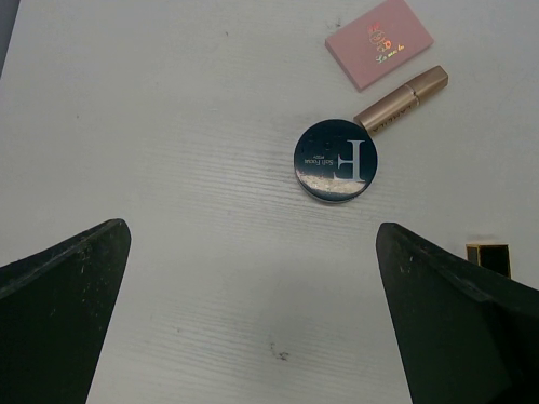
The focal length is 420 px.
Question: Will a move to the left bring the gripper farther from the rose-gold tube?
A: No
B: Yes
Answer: B

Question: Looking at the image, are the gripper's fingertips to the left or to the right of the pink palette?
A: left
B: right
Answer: A

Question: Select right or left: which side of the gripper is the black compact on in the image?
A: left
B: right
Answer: B

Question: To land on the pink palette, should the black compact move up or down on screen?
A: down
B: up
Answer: B

